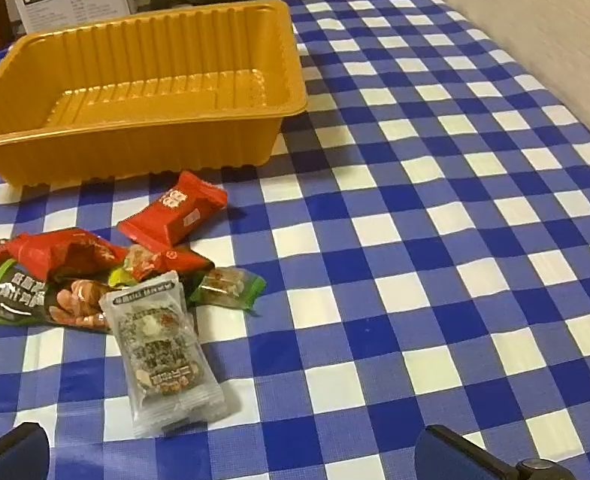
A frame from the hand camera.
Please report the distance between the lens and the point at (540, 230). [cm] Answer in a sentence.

The range from the camera to the point at (540, 230) is 37.9 cm.

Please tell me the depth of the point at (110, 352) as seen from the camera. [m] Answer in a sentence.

The depth of the point at (110, 352) is 0.310 m.

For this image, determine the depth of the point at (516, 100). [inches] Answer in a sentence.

Looking through the camera, the point at (516, 100) is about 19.8 in away.

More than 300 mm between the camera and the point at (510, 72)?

yes

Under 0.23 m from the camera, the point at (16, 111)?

no

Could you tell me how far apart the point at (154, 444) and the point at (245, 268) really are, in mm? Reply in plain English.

Straight-line distance, the point at (154, 444) to the point at (245, 268): 130 mm.

